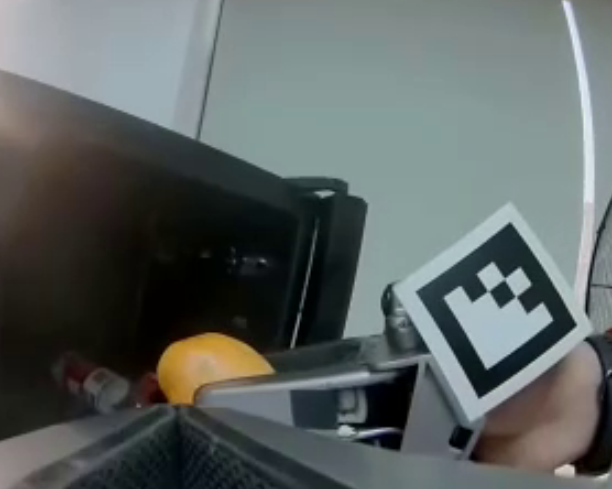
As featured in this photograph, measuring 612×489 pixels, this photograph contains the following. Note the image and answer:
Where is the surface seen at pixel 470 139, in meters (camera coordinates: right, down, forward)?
(0.752, -0.453, 1.522)

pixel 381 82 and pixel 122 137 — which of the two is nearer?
pixel 122 137

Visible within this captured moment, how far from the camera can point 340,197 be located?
0.43 meters

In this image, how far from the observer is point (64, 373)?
421 millimetres

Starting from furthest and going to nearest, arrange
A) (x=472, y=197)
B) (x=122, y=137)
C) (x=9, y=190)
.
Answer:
(x=472, y=197)
(x=122, y=137)
(x=9, y=190)

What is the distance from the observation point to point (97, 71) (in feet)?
4.70

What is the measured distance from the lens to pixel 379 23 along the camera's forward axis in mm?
1576

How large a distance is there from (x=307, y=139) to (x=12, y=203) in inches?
59.28

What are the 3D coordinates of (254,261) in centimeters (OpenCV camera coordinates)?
(-6.6, 2.2, 43.7)

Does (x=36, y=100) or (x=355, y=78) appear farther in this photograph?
(x=355, y=78)

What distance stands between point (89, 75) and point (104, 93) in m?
0.20

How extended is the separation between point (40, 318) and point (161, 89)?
52.16 inches

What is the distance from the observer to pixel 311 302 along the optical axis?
43.0 centimetres

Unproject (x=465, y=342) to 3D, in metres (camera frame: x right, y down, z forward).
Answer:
(0.065, 0.038, 0.136)

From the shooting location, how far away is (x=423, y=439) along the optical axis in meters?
0.14

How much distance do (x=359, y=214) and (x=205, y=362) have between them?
29.6cm

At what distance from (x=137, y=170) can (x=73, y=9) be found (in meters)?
2.26

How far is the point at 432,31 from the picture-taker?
5.101 feet

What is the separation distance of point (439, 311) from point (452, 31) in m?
1.89

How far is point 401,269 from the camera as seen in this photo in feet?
4.98

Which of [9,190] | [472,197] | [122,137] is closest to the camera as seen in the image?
[9,190]

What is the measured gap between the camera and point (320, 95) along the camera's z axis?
1579 millimetres

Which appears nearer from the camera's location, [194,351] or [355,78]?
[194,351]
